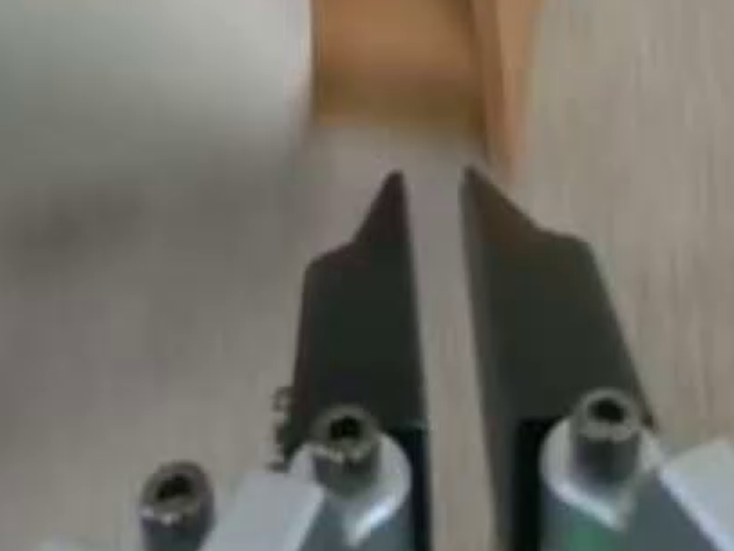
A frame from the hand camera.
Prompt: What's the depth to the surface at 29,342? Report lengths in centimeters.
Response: approx. 52.1 centimeters

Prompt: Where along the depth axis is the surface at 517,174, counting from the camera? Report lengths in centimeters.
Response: approx. 52.1 centimeters

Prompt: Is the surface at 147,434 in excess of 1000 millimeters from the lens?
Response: no

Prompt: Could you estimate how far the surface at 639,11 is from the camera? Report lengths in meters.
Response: approx. 0.557 meters

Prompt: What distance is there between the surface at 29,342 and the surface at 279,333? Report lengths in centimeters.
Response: approx. 15.1 centimeters

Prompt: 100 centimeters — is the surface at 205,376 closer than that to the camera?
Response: yes

